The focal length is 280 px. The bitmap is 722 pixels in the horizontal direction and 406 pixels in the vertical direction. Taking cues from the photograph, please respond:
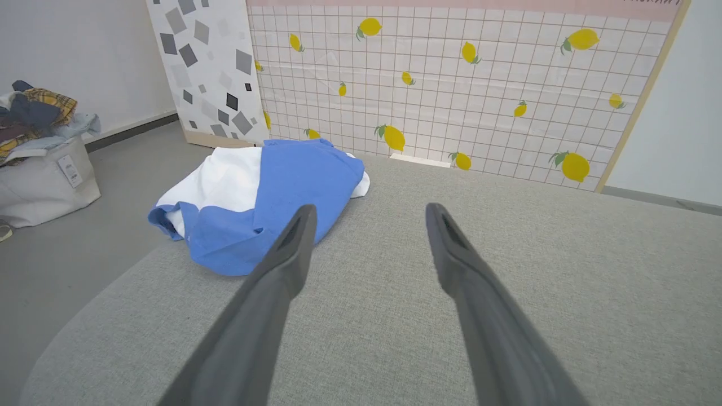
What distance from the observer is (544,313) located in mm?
240

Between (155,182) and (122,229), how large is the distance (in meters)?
0.308

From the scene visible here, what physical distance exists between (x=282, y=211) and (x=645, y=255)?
41.5 cm

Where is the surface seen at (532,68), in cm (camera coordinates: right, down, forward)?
(48.6, -35.0, 76.9)

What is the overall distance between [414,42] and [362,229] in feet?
2.405

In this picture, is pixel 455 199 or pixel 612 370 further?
pixel 455 199

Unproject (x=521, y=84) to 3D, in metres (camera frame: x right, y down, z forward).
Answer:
(0.470, -0.316, 0.797)

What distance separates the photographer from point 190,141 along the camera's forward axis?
1.465 metres

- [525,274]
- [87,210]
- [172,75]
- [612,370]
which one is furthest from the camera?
[172,75]

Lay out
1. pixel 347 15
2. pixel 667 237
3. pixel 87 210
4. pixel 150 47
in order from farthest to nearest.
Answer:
pixel 150 47 > pixel 87 210 > pixel 347 15 > pixel 667 237

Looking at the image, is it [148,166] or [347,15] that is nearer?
[347,15]

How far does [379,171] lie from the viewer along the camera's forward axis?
18.53 inches

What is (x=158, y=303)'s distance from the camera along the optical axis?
0.875 feet

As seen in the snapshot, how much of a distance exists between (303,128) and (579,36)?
36.95 inches

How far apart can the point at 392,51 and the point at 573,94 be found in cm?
54.4

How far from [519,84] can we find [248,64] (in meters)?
0.974

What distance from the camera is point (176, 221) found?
1.120ft

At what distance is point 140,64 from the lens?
1.506m

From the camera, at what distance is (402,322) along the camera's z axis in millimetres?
239

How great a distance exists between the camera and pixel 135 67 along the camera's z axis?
1492 mm

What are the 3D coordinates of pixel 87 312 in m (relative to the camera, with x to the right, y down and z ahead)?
(-0.275, 0.122, 0.263)

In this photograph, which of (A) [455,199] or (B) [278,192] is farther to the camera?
(A) [455,199]

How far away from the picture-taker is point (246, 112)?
1215mm
